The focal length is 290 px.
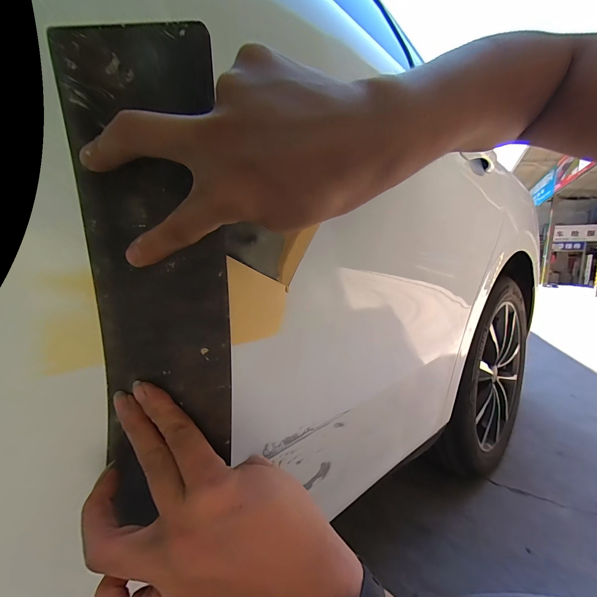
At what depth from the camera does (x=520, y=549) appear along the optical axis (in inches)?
27.41

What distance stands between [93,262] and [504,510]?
3.695 feet

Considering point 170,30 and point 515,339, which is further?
point 515,339

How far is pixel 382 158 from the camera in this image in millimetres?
155

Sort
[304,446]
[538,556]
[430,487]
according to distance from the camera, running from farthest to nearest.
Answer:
[430,487], [538,556], [304,446]

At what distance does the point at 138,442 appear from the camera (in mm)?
184

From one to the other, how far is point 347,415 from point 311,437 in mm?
67

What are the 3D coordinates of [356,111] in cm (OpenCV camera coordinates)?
(3.0, -9.7, 14.8)

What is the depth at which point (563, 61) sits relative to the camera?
22.2cm

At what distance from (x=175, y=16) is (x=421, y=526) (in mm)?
1233

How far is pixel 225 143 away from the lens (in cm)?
13.0

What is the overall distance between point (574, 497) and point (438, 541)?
0.49 m

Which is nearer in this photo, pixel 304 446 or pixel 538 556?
pixel 304 446

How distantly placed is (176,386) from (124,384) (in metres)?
0.04

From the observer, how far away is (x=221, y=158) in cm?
13.1

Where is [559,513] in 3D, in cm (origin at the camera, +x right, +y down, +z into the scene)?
(72.9, 60.1, 80.2)

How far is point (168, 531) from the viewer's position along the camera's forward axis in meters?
0.16

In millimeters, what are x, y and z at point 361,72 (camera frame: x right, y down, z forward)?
(90, -325, 411)

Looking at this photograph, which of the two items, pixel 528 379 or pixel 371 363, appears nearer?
pixel 371 363

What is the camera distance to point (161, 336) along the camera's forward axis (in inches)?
7.73

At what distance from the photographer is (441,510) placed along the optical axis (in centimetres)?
80.2

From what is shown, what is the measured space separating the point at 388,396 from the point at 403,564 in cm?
51.1

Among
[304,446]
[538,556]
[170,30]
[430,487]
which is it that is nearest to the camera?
[170,30]
